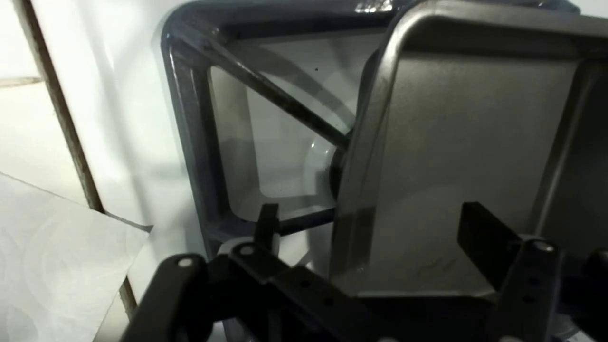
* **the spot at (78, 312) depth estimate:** 17.0 centimeters
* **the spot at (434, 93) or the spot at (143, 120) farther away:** The spot at (434, 93)
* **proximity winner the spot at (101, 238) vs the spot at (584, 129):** The spot at (101, 238)
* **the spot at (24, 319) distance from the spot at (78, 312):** 2.1 centimeters
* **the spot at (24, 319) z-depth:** 15.9 centimeters
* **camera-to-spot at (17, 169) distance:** 15.4 centimeters
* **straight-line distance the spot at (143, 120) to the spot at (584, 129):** 28.7 centimeters
